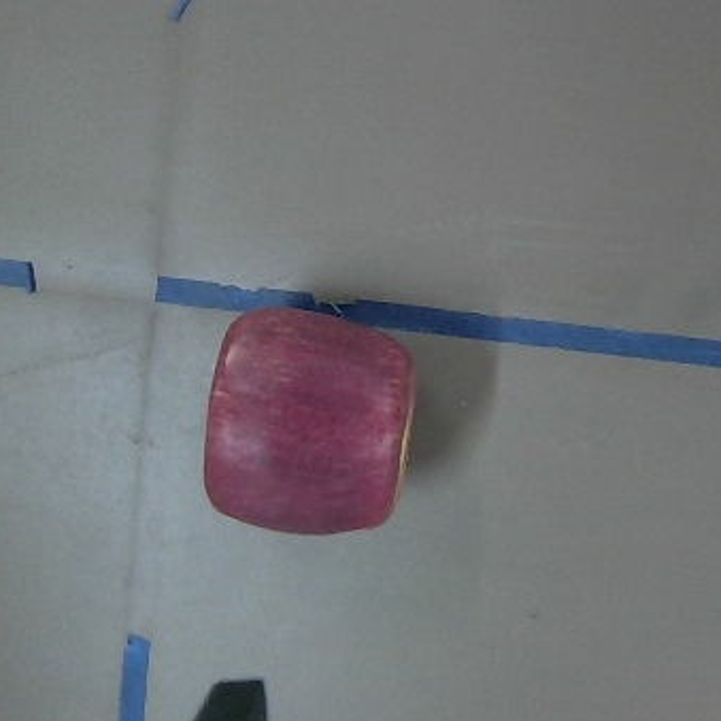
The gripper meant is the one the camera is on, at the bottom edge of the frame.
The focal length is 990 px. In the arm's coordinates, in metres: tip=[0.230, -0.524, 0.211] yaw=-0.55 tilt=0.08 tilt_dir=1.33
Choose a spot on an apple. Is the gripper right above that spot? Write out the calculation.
Apple: pixel (311, 420)
Where the gripper would land: (536, 471)
Error right in the picture ~ -0.072 m
Error up in the picture ~ 0.028 m
Picture right, in the arm's axes = (cos(yaw), sin(yaw)) = (cos(-0.55), sin(-0.55)) = (0.853, -0.523)
Picture up, in the arm's axes = (-sin(yaw), cos(yaw)) = (0.523, 0.853)
Move = error right * picture right + error up * picture up = -0.072 * (0.853, -0.523) + 0.028 * (0.523, 0.853) = (-0.047, 0.062) m
New position = tip + move = (0.230, -0.524) + (-0.047, 0.062) = (0.183, -0.462) m
Distance to move = sqrt((-0.047)**2 + 0.062**2) = 0.078 m
Lined up (within 0.02 m)? 0.078 >= 0.02, so no
